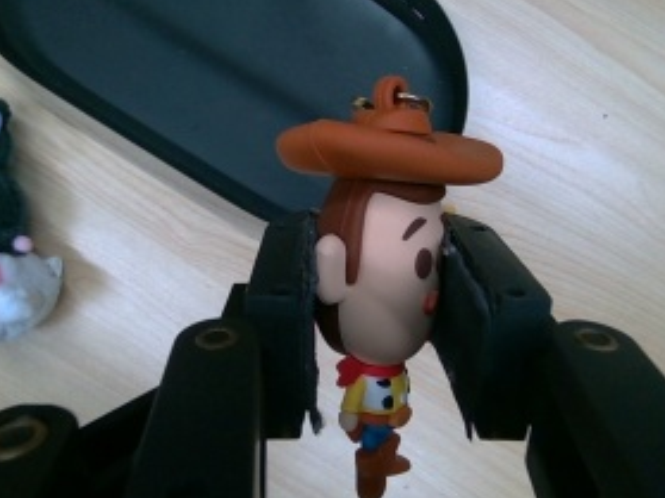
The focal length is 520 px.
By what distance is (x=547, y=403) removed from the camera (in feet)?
0.236

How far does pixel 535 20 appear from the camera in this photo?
304 millimetres

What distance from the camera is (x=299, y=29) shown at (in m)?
0.300

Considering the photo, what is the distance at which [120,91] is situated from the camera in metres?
0.302

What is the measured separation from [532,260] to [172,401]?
28.8 cm

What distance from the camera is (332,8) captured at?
299mm

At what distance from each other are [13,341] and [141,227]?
0.345ft

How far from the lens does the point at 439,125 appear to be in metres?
0.304

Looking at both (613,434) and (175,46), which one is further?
(175,46)

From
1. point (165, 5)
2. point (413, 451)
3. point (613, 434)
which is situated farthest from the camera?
point (413, 451)

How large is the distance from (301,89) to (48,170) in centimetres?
15.8

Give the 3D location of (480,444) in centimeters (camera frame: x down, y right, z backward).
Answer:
(12.0, 9.1, -32.0)

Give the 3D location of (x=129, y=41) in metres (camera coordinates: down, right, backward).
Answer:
(-0.121, -0.118, -0.299)

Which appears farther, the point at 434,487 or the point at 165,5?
the point at 434,487

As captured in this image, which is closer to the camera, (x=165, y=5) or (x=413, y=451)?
(x=165, y=5)

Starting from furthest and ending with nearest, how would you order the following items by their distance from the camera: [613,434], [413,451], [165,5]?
1. [413,451]
2. [165,5]
3. [613,434]

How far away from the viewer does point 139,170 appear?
307 millimetres

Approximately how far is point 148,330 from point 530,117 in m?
0.262

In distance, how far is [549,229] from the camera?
312 millimetres

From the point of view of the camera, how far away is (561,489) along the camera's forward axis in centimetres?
6.7

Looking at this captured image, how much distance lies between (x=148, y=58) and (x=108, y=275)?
131mm

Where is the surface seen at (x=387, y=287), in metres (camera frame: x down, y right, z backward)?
(0.007, 0.010, -0.092)

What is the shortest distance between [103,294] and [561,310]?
277 mm
